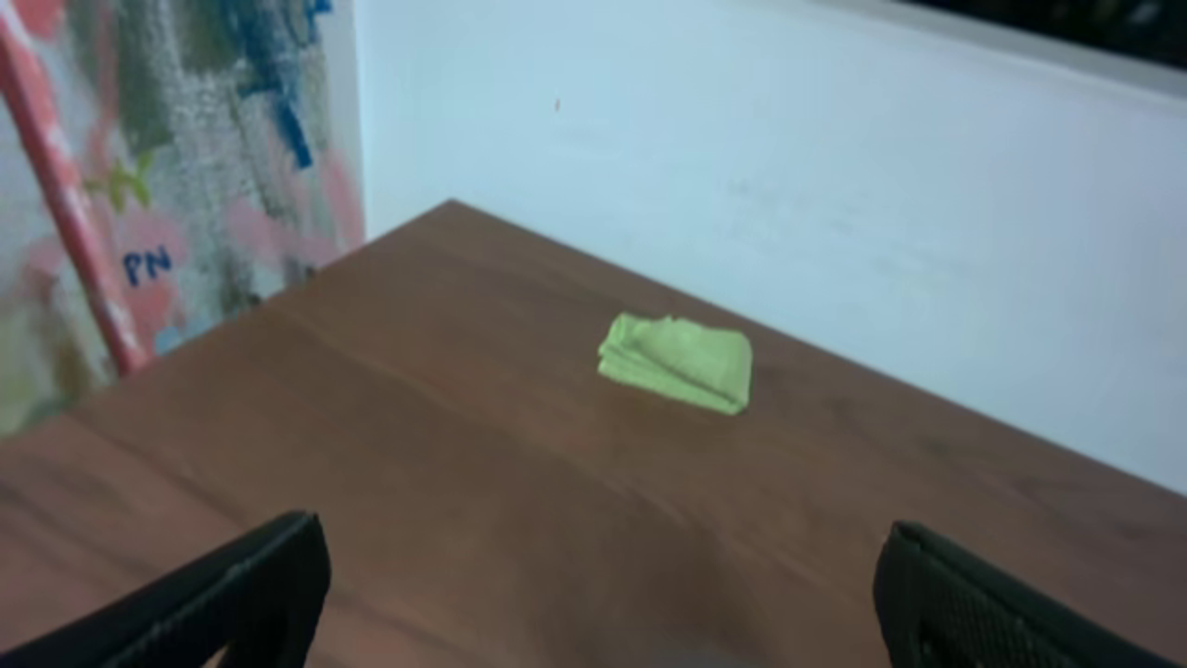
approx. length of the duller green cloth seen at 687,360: 16 centimetres
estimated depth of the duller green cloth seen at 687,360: 65 centimetres
